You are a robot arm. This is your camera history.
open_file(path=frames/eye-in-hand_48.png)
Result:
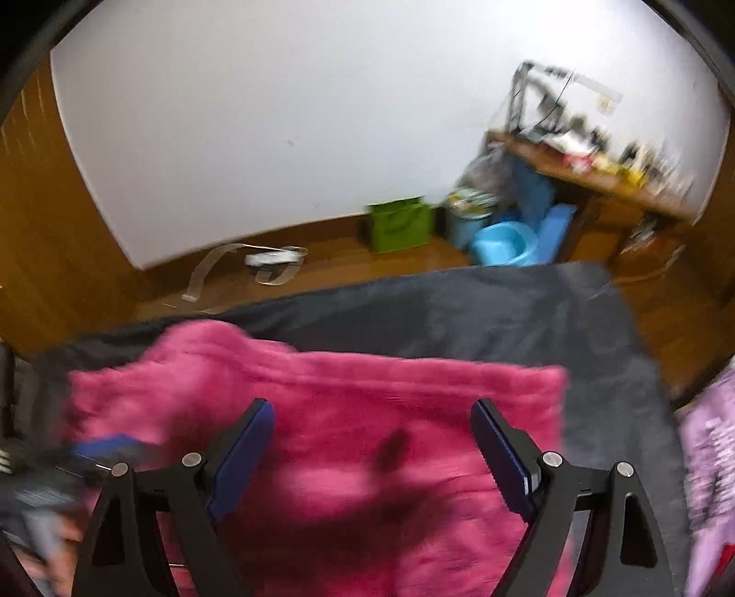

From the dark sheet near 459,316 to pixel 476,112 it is 134.3 cm.
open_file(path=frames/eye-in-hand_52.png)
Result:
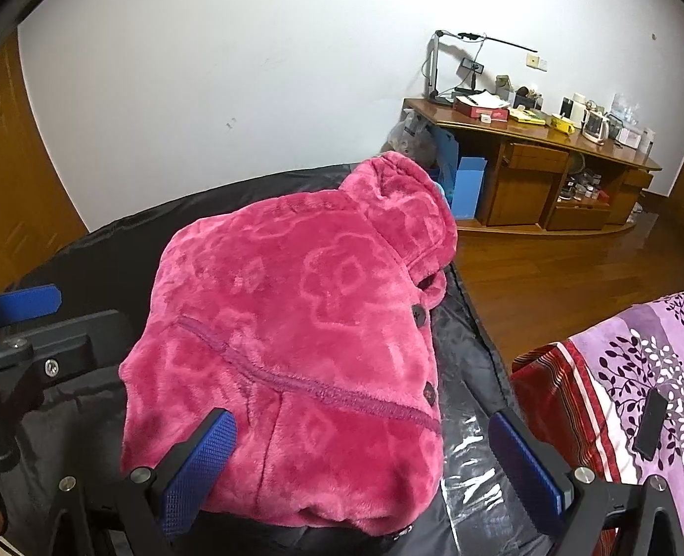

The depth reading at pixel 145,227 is 49.0 cm.
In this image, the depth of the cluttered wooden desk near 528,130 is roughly 121.7 cm.
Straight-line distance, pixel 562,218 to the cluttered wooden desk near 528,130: 63.3 cm.
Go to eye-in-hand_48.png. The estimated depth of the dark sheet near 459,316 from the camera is 28.3 cm.
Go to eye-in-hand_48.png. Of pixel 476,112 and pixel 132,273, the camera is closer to pixel 476,112.
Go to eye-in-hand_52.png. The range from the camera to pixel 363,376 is 18.9 cm.
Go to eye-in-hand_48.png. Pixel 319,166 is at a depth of 122.9 cm.
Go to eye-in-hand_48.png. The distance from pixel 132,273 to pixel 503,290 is 202.7 cm.
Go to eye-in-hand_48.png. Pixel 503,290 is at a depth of 30.2 cm.
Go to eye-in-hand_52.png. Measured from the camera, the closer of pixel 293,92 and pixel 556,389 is pixel 556,389.
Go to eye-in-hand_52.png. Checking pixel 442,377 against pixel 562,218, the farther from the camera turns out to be pixel 562,218.
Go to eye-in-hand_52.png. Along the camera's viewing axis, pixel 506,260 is 141.6 cm out.
